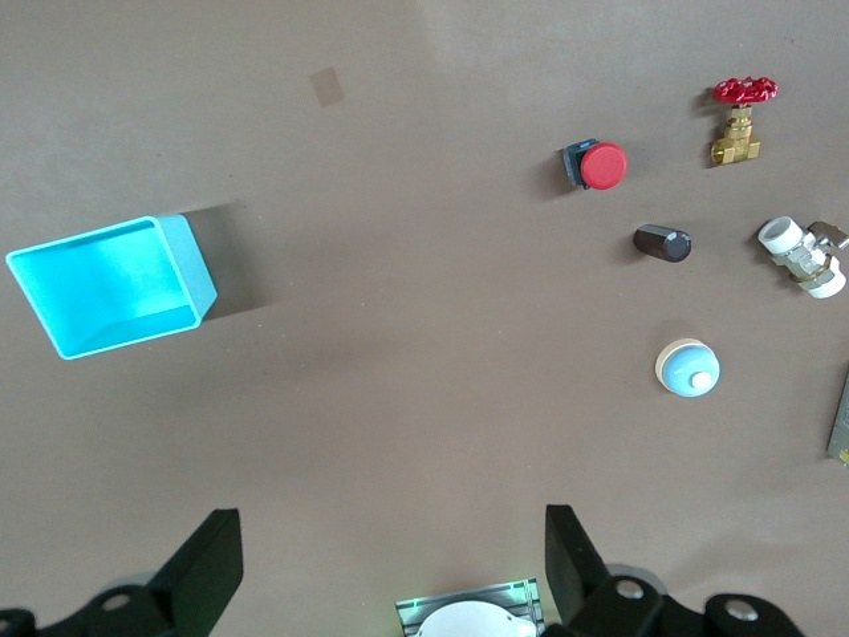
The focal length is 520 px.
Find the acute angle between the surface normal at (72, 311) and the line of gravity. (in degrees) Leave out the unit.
86
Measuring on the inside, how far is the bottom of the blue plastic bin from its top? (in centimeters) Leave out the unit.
6.9
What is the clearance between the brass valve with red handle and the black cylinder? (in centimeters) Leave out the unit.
7.4
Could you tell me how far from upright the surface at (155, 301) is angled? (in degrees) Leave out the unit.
88
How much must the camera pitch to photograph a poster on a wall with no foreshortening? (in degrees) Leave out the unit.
70
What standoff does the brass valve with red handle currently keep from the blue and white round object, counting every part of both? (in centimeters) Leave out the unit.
18.5
